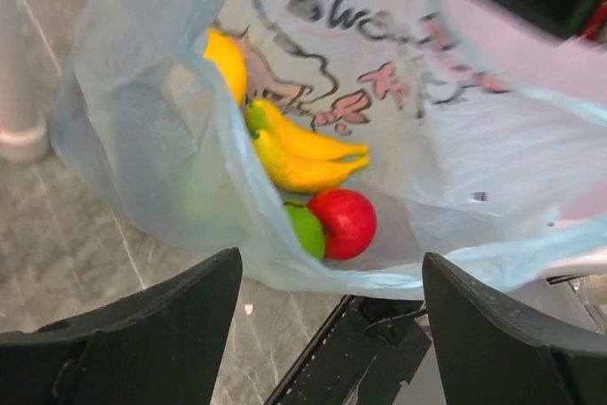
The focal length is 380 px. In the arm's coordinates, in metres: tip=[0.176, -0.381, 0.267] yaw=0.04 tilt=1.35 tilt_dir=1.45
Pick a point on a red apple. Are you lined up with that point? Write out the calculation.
Red apple: pixel (348, 222)
Spot straight below the gripper: (179, 324)
Gap right in the picture: about 0.126 m
Gap up in the picture: about 0.101 m
Picture right, in the arm's axes = (cos(yaw), sin(yaw)) = (cos(0.04), sin(0.04)) = (0.999, 0.040)
Picture up, in the arm's axes = (-sin(yaw), cos(yaw)) = (-0.040, 0.999)
Move = gap right * picture right + gap up * picture up = 0.126 * (0.999, 0.040) + 0.101 * (-0.040, 0.999) = (0.122, 0.106) m
Goal = tip + move = (0.176, -0.381) + (0.122, 0.106) = (0.298, -0.275) m
Distance to move = sqrt(0.122^2 + 0.106^2) = 0.162 m
Lined up (within 0.02 m)? 0.162 >= 0.02, so no
